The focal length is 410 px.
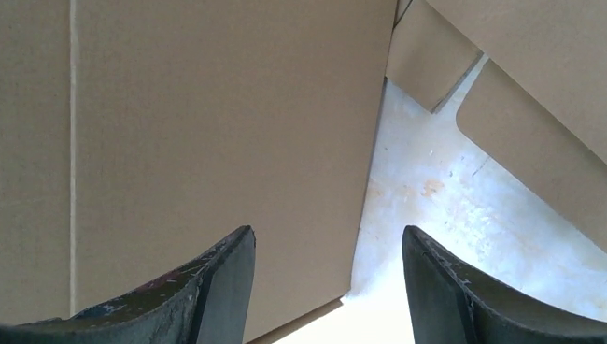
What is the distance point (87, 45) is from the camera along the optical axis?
0.443 feet

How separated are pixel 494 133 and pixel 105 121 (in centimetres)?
19.0

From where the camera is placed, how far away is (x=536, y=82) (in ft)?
0.656

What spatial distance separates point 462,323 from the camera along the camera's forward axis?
0.252 ft

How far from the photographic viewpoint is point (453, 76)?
0.233 meters

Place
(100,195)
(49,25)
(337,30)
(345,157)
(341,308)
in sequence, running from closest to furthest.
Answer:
1. (49,25)
2. (100,195)
3. (337,30)
4. (345,157)
5. (341,308)

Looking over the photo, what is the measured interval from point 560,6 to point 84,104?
0.709 feet

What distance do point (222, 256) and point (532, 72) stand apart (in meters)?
0.183

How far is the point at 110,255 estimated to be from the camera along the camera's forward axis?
0.531 ft

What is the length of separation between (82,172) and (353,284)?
204 mm

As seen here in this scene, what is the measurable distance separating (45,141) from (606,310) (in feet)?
0.843

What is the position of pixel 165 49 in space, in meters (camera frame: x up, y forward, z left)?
(0.045, 0.154, 0.050)

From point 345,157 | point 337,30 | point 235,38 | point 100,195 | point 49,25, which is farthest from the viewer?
point 345,157

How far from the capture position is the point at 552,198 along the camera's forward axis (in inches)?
7.92

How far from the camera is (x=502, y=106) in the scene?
21.4 centimetres

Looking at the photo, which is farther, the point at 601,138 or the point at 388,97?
the point at 388,97

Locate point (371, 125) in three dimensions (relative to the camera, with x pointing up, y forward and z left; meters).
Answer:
(0.031, 0.268, -0.046)

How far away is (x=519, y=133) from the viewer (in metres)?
0.209

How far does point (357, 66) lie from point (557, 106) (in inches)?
4.39

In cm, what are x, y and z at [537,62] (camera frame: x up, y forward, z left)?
(5.7, 19.9, -12.1)

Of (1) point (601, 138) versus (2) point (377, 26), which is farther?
(2) point (377, 26)

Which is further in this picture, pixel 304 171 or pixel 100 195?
pixel 304 171

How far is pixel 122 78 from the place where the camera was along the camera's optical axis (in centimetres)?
14.6
